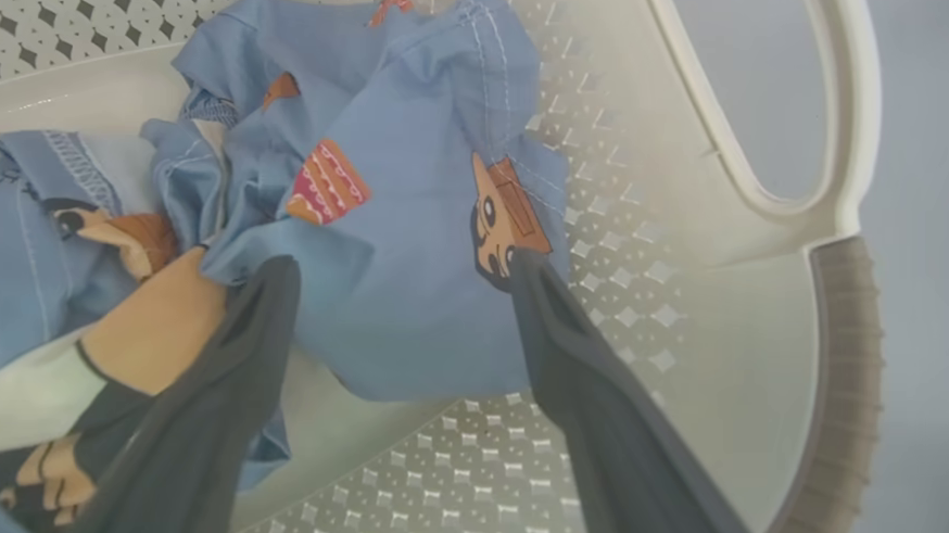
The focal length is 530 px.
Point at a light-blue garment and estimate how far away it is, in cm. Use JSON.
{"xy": [413, 84], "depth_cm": 14.0}
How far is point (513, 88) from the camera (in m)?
0.16
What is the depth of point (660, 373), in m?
0.15
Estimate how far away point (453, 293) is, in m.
0.15
